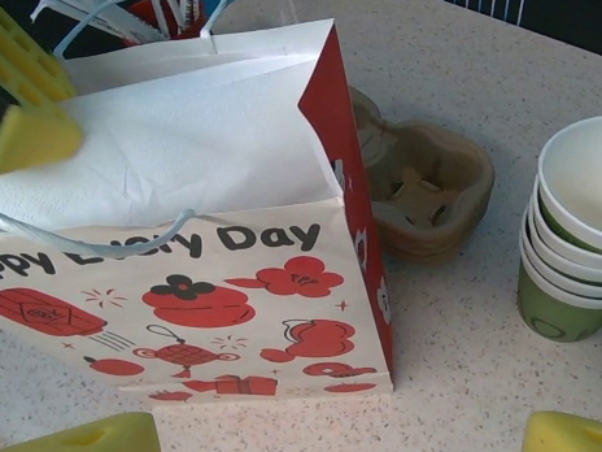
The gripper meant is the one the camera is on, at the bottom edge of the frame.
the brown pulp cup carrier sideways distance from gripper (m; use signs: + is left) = -0.08
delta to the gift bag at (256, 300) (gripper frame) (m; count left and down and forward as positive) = 0.04, 0.07, 0.15
